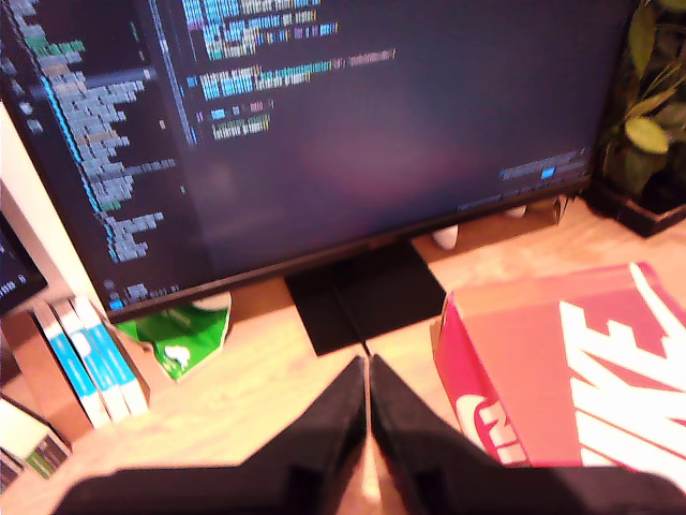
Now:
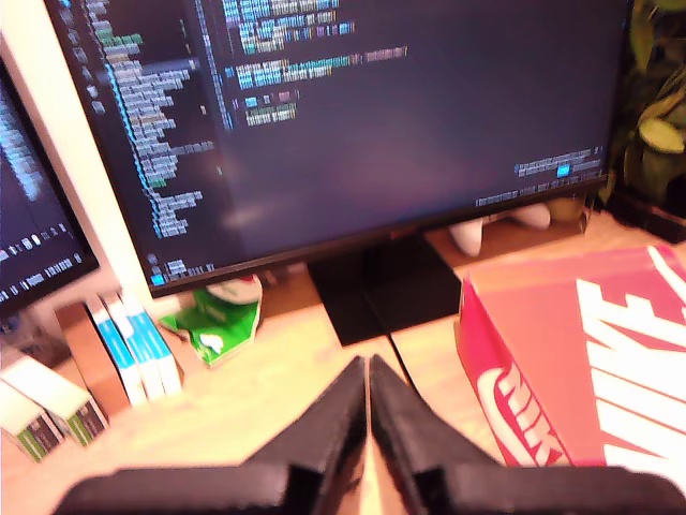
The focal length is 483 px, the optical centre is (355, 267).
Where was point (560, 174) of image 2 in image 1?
[544, 176]
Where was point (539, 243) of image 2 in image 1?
[514, 234]
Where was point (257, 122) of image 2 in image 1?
[225, 136]
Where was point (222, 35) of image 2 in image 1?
[182, 40]
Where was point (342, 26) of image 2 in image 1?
[323, 27]
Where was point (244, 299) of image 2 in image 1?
[212, 306]
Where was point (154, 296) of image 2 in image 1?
[112, 321]
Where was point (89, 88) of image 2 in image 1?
[22, 105]
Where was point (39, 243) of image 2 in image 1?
out of view
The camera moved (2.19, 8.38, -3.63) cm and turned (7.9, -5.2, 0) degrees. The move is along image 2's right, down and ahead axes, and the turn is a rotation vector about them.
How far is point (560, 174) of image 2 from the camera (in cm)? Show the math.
Same point in image 1: (544, 176)
Lens distortion: small
Without the rotation = (544, 176) rotated by (-7.9, 5.2, 0) degrees = (593, 241)
Parallax in y = 241 − 174 = 67 px
Pixels from centre = 241 − 267 = -26 px
Depth = (focal length × move down − pixels from centre × move ahead) ÷ parallax = (483 × 8.38 − (-26) × (-3.63)) ÷ 67 = (4047.54 − 94.38) ÷ 67 = 3953.16 ÷ 67 = 59.0 cm
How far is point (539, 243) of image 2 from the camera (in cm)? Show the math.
Same point in image 1: (514, 234)
Lens distortion: small
Without the rotation = (514, 234) rotated by (-7.9, 5.2, 0) degrees = (564, 301)
Parallax in y = 301 − 243 = 58 px
Pixels from centre = 301 − 267 = 34 px
Depth = (focal length × move down − pixels from centre × move ahead) ÷ parallax = (483 × 8.38 − 34 × (-3.63)) ÷ 58 = (4047.54 − (-123.42)) ÷ 58 = 4170.96 ÷ 58 = 71.9 cm
